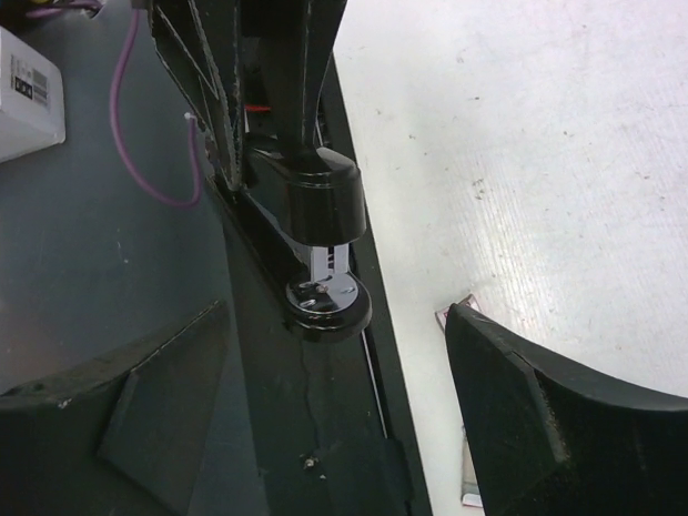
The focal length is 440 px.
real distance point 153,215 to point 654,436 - 56.6 centimetres.
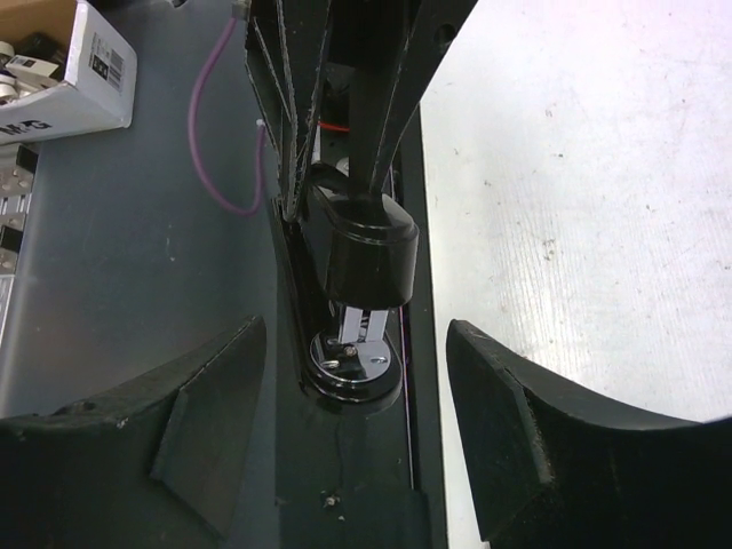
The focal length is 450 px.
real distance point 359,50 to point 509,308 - 31.0 centimetres.
